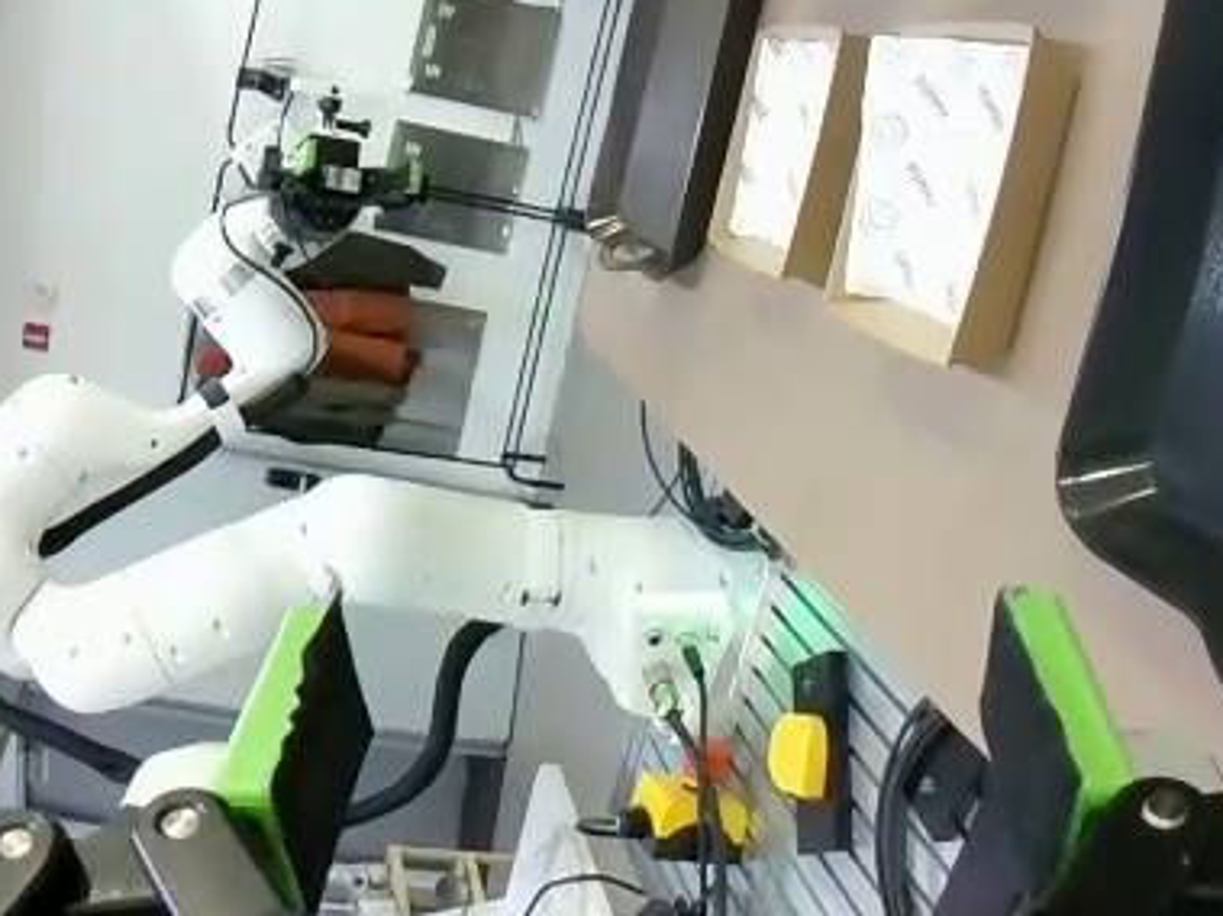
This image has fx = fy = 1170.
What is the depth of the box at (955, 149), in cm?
51.8
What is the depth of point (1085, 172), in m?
0.441
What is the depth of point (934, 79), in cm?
52.6
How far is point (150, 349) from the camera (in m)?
4.158
